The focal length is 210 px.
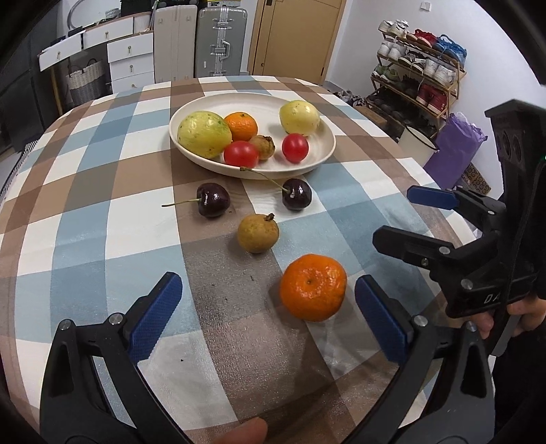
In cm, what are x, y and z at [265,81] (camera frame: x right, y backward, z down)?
(-0.4, -47.5, -35.0)

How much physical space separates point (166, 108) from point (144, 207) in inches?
9.60

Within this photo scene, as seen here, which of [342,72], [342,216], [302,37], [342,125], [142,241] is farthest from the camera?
[342,72]

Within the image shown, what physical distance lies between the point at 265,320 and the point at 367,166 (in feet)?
0.846

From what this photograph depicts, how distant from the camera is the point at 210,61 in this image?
61.30 inches

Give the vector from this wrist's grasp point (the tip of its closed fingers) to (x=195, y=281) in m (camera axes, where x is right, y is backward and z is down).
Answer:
(-0.055, -0.017, 0.016)

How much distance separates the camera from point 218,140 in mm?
199

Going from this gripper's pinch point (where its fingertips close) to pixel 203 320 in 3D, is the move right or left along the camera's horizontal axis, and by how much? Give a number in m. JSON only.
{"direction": "left", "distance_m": 0.045}

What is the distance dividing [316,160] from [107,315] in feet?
0.891

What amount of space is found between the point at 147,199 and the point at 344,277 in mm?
191

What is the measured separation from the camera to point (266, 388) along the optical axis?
0.105 meters

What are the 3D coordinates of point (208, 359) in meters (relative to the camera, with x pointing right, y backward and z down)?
(-0.039, -0.113, 0.097)

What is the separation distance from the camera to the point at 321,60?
7.623ft

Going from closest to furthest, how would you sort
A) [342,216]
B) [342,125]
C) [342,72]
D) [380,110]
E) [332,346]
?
[332,346] → [342,216] → [342,125] → [380,110] → [342,72]

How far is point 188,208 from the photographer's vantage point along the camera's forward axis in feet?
0.622

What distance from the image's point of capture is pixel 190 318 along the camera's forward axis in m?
0.129

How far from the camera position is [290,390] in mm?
105

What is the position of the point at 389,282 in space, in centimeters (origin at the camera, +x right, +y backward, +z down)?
(11.7, -16.9, 6.5)

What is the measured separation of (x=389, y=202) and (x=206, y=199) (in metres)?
0.223

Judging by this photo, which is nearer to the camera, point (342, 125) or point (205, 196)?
point (205, 196)

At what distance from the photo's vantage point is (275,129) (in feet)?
0.970

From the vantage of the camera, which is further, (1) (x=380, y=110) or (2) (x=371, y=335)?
(1) (x=380, y=110)

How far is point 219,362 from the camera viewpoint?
0.372ft

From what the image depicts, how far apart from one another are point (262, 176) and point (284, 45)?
2.808 metres

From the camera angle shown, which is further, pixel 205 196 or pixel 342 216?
pixel 342 216

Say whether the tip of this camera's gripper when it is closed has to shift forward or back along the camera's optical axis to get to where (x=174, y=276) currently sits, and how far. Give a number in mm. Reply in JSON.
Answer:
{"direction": "back", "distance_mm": 31}

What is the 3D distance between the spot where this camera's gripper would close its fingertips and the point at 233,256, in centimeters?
4.5
